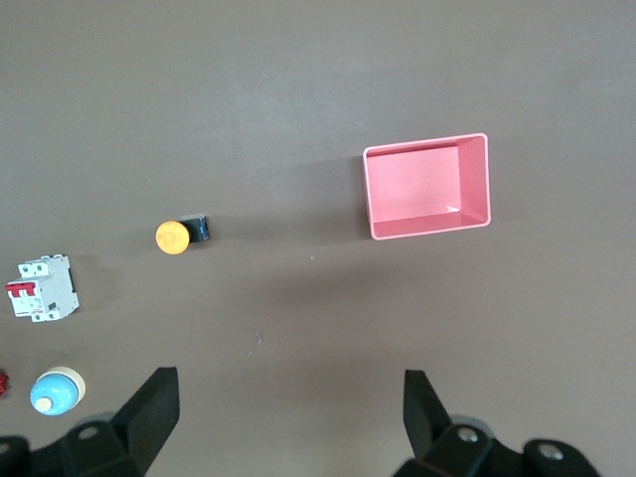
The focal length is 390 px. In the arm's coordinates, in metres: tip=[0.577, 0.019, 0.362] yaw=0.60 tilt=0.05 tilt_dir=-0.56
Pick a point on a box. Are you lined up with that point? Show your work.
Box: pixel (426, 186)
Where the gripper would land: (304, 239)
Offset right in the picture ≈ 0.164 m
Offset up in the picture ≈ 0.070 m
Picture right, in the arm's axes = (cos(yaw), sin(yaw)) = (cos(0.60), sin(0.60)) = (0.825, 0.565)
Picture up, in the arm's axes = (-sin(yaw), cos(yaw)) = (-0.565, 0.825)
Move = offset right × picture right + offset up × picture up = 0.164 × (0.825, 0.565) + 0.070 × (-0.565, 0.825) = (0.096, 0.150) m
Target = tip + move = (0.577, 0.019) + (0.096, 0.150) = (0.673, 0.169) m
Length of the move = √(0.096² + 0.150²) = 0.178 m
Lined up (within 0.02 m)? 0.178 ≥ 0.02, so no
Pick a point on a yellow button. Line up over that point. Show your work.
Yellow button: pixel (175, 236)
Where the gripper would land: (304, 239)
Offset right in the picture ≈ -0.148 m
Offset up in the picture ≈ 0.020 m
Picture right, in the arm's axes = (cos(yaw), sin(yaw)) = (cos(0.60), sin(0.60)) = (0.825, 0.565)
Picture up, in the arm's axes = (-sin(yaw), cos(yaw)) = (-0.565, 0.825)
Move = offset right × picture right + offset up × picture up = -0.148 × (0.825, 0.565) + 0.020 × (-0.565, 0.825) = (-0.133, -0.067) m
Target = tip + move = (0.577, 0.019) + (-0.133, -0.067) = (0.444, -0.048) m
Length of the move = √((-0.133)² + (-0.067)²) = 0.149 m
Lined up already (within 0.02 m)? 0.149 ≥ 0.02, so no
